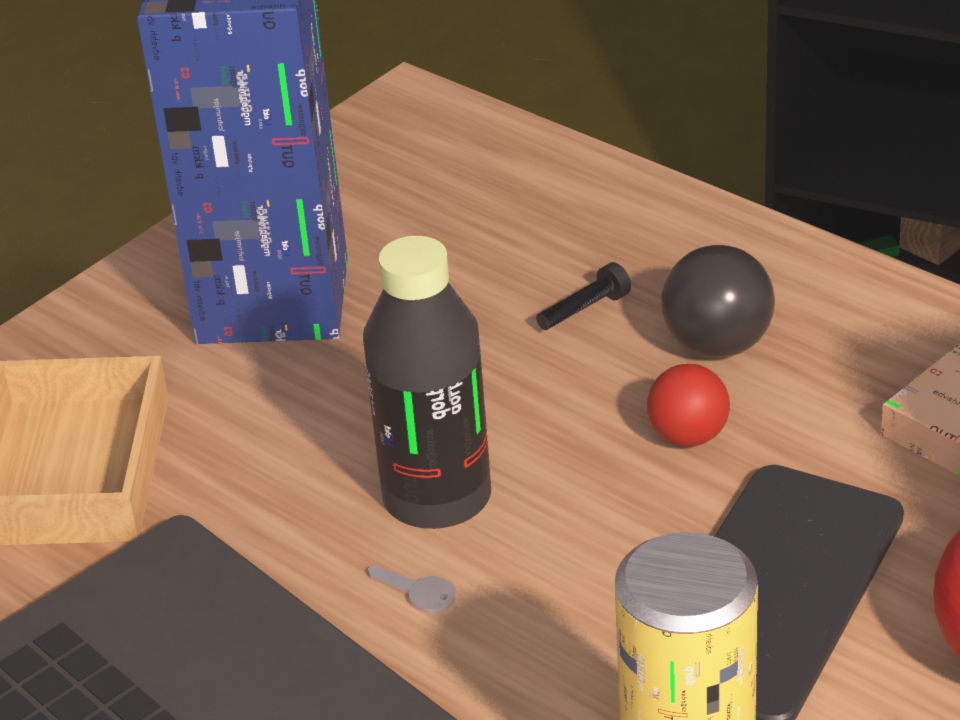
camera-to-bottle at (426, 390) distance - 103.4 centimeters
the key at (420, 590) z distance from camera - 104.9 centimeters
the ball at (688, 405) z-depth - 109.4 centimeters
